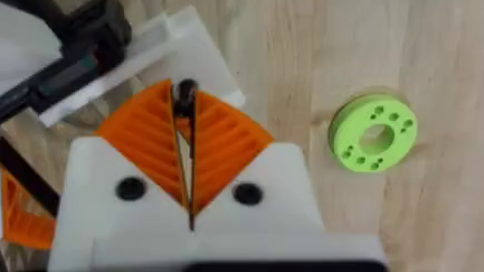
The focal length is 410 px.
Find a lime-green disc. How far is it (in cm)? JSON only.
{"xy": [368, 152], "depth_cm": 43.2}
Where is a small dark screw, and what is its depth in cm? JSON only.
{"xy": [131, 185], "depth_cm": 13.9}
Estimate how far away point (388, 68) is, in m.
0.41
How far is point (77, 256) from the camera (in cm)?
11.6
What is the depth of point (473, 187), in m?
0.49
